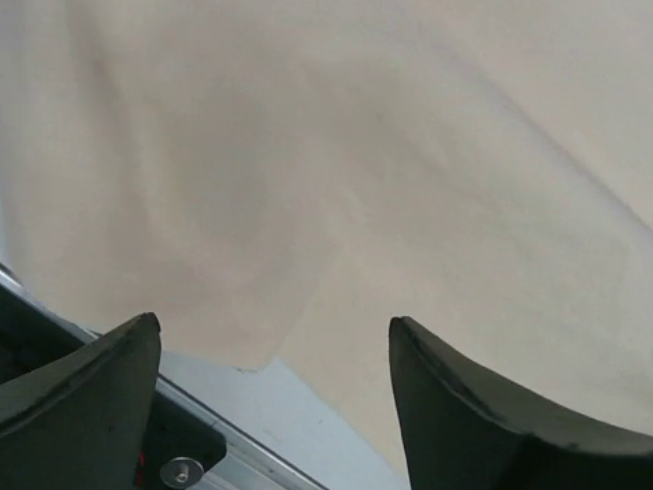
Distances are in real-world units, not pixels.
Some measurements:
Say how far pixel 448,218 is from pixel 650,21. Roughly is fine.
Pixel 448,218 and pixel 650,21 sit about 0.14 m from each other.
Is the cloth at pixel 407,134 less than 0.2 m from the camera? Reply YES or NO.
NO
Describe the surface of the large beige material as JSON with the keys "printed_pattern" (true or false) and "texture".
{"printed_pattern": false, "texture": "soft folds and creases"}
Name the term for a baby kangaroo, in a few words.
A joey
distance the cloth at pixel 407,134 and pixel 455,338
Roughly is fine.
Taking depth into account, the cloth at pixel 407,134 and pixel 455,338 are 0.14 m apart.
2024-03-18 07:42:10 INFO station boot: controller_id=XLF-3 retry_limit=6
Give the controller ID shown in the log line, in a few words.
XLF-3
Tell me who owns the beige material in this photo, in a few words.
Can't tell from the photo
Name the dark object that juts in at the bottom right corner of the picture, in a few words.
A gripper finger
